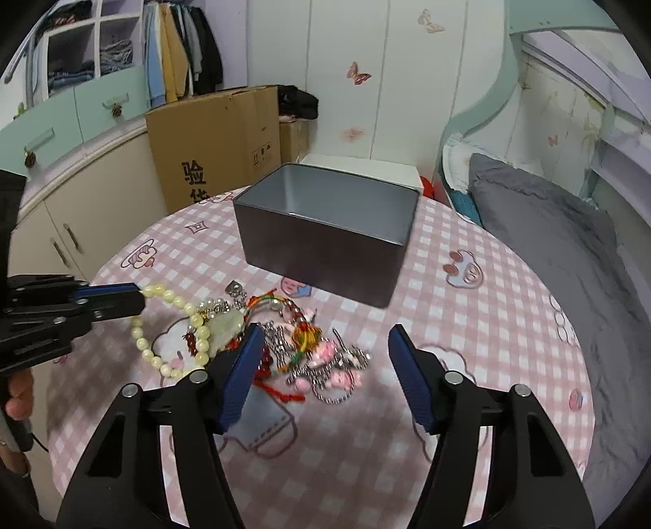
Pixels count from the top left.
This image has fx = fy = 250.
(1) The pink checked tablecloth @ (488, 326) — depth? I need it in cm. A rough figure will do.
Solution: 19
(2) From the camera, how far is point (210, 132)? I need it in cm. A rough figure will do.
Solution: 67
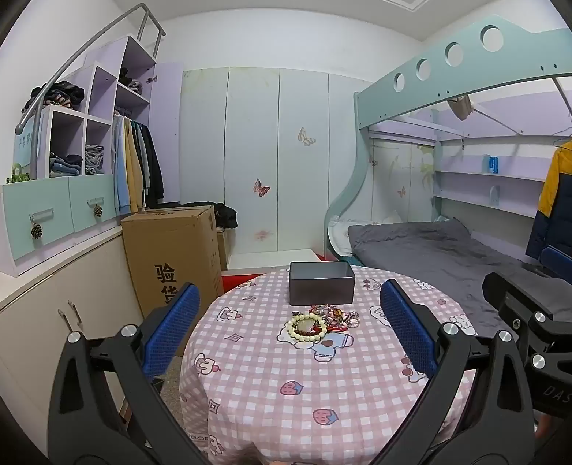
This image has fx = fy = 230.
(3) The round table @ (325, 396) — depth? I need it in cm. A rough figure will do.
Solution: 24
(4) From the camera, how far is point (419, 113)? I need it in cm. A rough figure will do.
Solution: 164
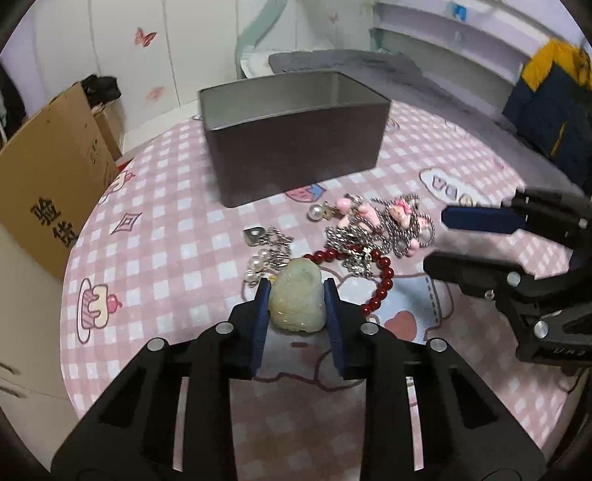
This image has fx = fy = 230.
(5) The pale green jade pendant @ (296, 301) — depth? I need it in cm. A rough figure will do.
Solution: 11
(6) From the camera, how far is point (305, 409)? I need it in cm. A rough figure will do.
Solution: 9
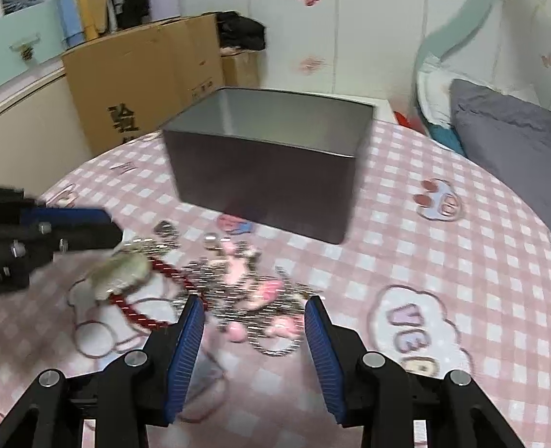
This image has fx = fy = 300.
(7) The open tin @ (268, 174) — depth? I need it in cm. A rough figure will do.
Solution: 18
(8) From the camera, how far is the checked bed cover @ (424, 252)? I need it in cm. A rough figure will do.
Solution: 19
